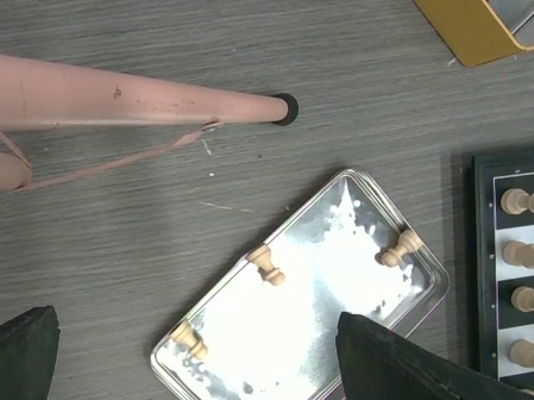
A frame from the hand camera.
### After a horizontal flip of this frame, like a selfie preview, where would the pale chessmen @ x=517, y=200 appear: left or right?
left

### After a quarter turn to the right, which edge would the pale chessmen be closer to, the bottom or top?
bottom

